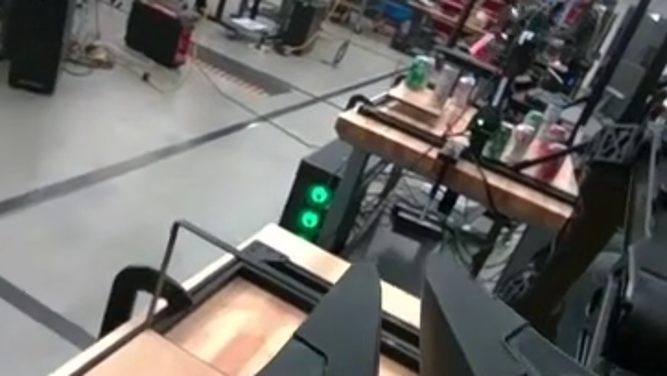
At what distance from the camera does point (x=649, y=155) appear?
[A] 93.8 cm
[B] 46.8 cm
[B]
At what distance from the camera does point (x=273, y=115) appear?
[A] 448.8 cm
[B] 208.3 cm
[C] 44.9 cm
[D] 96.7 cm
[A]
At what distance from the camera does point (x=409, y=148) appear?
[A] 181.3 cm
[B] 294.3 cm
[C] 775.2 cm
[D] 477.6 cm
[A]
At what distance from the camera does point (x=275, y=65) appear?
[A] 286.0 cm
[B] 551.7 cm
[B]
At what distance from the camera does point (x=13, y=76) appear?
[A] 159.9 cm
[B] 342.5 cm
[B]
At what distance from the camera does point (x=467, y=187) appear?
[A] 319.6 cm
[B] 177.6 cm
[B]
